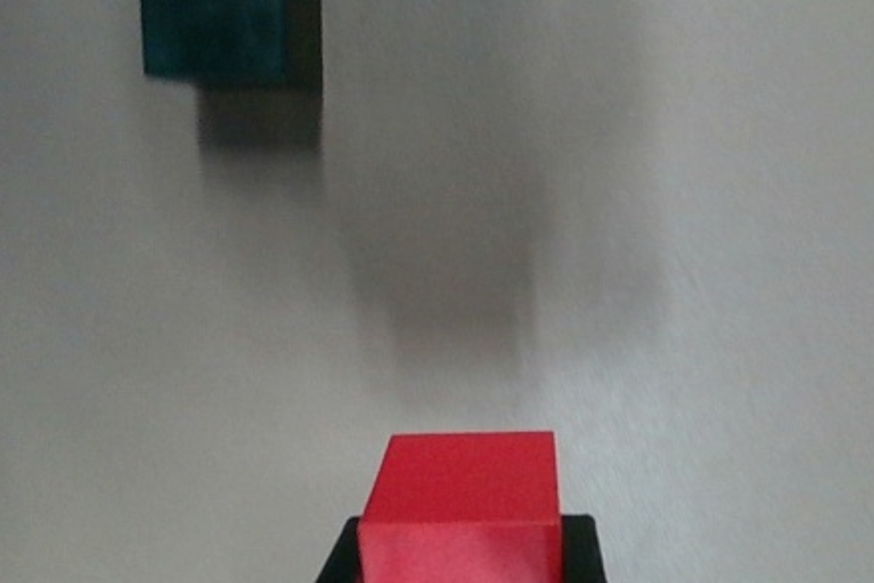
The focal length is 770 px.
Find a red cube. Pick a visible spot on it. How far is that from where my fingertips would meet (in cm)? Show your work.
Where the fingertips would meet: pixel (469, 556), depth ≈ 16.4 cm
Red cube: pixel (460, 522), depth ≈ 12.4 cm
Forward = object depth - fingertip depth = 12.4 - 16.4 = -4.0 cm
Right of the fingertips ≈ 0.1 cm
Down from the fingertips ≈ -2.0 cm
Distance = √(forward² + right² + down²) = √((-4.0)² + 0.1² + (-2.0)²) = 4.5 cm
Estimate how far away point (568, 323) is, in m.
0.223
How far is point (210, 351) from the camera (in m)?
0.225
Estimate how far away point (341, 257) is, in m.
0.220
